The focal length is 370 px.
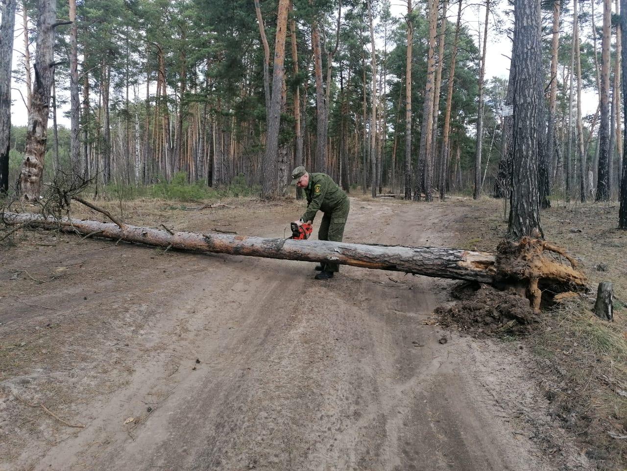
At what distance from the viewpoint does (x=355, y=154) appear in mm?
38875

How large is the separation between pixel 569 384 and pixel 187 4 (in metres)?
30.7

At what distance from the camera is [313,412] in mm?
3062

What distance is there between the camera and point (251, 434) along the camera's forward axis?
9.14 feet

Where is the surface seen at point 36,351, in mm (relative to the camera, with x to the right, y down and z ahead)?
(-2630, 1102, 3539)

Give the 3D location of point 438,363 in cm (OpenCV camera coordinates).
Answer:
(131, 134, 391)

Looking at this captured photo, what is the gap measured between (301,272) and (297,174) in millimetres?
1801

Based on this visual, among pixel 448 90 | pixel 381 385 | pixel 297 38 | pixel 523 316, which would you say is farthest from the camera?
pixel 448 90

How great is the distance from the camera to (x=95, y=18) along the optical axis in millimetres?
21359

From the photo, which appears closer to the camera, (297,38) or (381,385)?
(381,385)

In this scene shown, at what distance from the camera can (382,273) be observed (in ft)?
23.1

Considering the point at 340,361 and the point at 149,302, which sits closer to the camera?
the point at 340,361

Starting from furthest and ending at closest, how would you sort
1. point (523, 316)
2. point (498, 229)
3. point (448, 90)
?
point (448, 90), point (498, 229), point (523, 316)

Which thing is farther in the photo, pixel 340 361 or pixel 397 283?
pixel 397 283

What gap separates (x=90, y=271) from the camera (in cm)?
608

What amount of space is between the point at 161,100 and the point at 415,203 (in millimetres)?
19640

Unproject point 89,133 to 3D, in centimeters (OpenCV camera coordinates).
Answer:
(-1437, -655, 2386)

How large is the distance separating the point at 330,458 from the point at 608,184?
17547 mm

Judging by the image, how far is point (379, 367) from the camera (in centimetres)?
382

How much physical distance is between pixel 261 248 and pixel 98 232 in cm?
381

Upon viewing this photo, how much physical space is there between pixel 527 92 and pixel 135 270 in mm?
7448

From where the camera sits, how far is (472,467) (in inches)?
100.0

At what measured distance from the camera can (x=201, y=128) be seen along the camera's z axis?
36.1 metres
